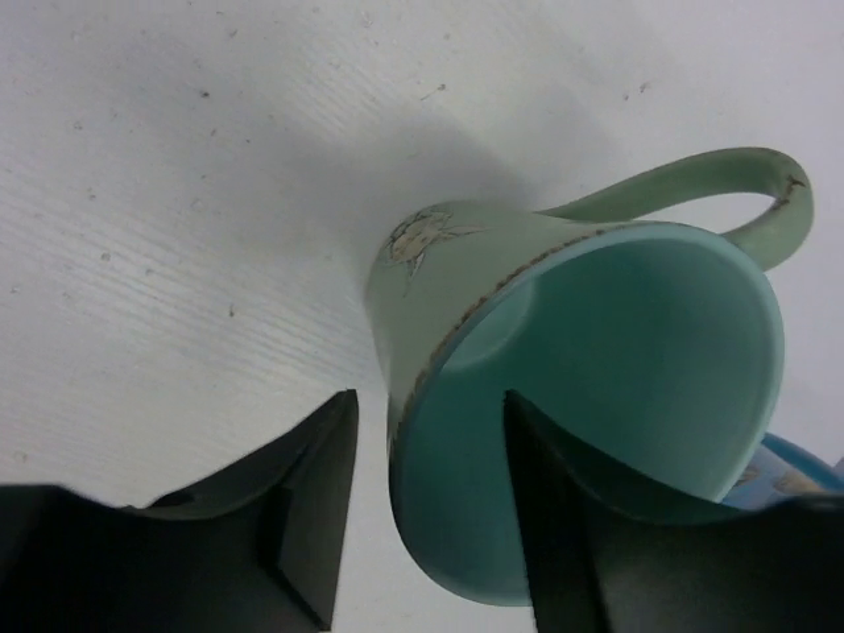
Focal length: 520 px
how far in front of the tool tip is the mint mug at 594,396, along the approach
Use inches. 0.5 inches forward.
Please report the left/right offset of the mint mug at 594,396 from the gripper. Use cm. Roughly 5.7 centimetres right.
